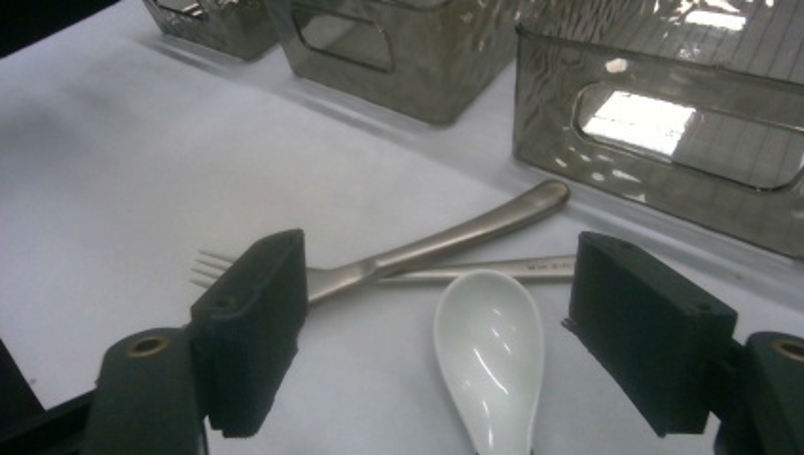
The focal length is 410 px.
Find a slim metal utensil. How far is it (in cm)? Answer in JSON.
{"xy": [539, 201], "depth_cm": 20.9}
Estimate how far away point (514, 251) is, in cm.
20.1
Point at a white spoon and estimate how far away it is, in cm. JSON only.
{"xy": [486, 330], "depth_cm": 16.8}
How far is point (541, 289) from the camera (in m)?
0.187
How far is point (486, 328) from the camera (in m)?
0.168
